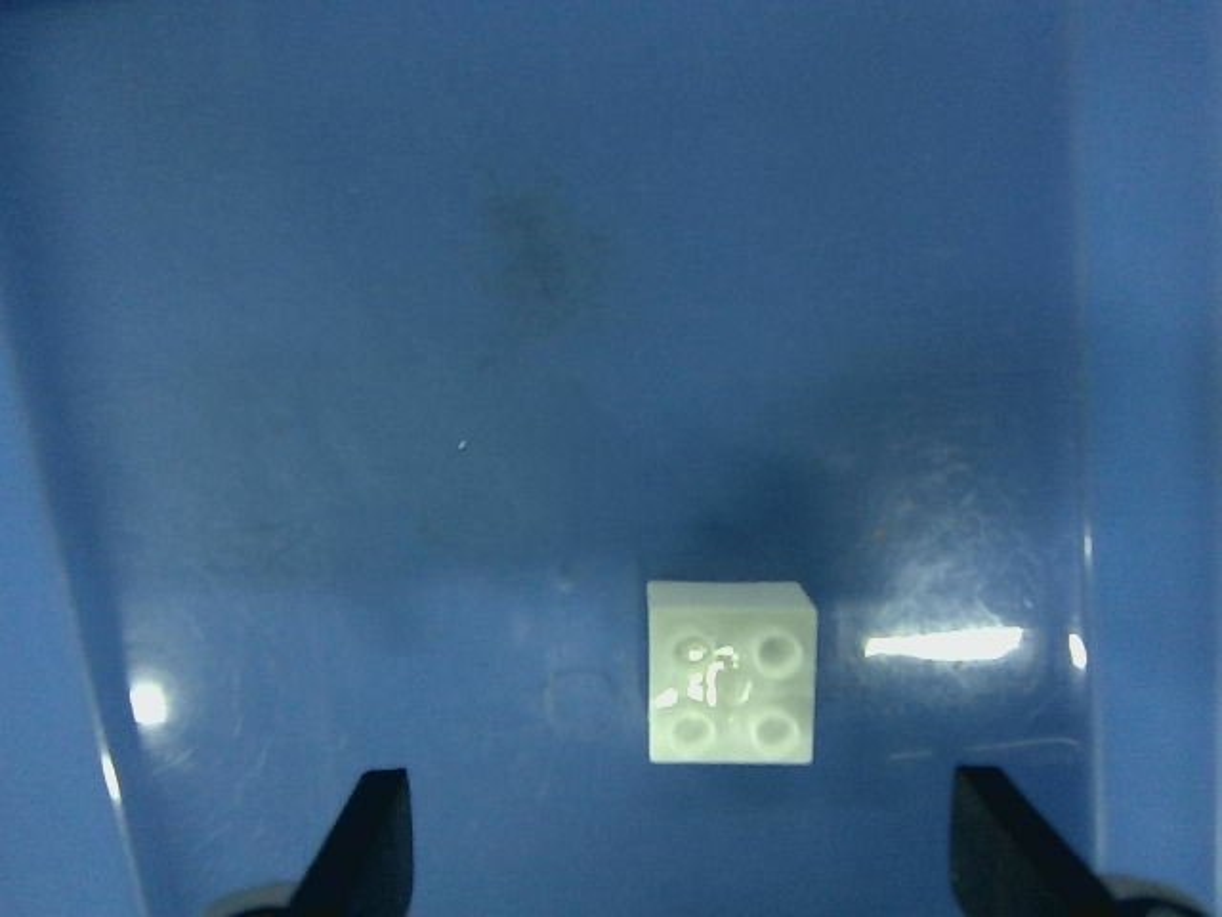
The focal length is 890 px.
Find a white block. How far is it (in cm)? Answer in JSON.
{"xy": [732, 644], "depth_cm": 16.9}
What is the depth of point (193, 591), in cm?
19.2
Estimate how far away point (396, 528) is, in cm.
18.9
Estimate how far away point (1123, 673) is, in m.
0.182
